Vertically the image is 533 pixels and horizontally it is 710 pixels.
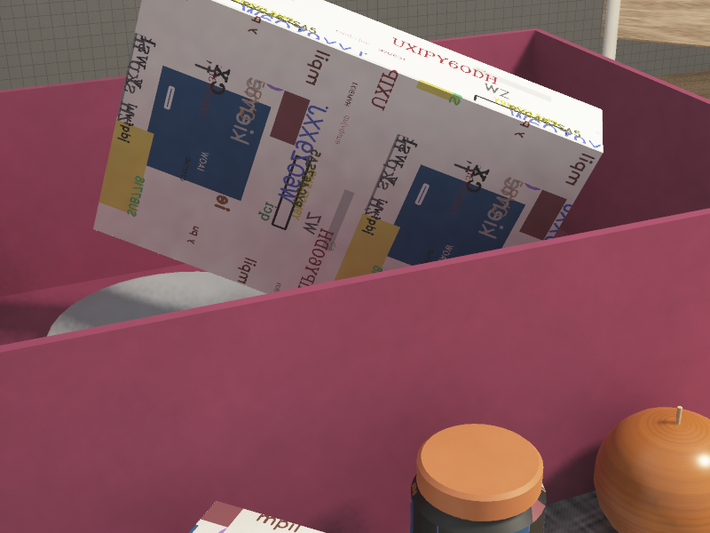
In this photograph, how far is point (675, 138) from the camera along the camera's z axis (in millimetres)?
786

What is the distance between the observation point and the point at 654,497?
542 millimetres

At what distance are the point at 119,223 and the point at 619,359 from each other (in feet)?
1.127

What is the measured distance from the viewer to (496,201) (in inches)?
25.76

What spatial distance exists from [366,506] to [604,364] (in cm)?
15.4

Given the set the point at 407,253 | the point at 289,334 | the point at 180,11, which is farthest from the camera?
the point at 407,253

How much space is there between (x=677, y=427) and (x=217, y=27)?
341 millimetres

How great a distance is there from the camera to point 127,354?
472mm

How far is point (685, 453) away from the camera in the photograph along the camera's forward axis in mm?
545

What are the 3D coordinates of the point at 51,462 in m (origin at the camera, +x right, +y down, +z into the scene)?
(-0.138, 0.089, 0.479)

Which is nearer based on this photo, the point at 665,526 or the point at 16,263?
the point at 665,526

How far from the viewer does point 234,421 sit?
50.9 cm

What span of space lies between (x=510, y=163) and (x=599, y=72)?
0.877ft

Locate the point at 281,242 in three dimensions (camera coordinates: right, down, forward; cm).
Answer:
(-4.9, -1.6, 70.4)

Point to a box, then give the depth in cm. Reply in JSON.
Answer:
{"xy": [329, 146], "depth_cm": 65.1}

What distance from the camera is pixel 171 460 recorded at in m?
0.504

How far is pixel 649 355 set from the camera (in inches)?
23.58

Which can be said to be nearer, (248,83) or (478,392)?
(478,392)
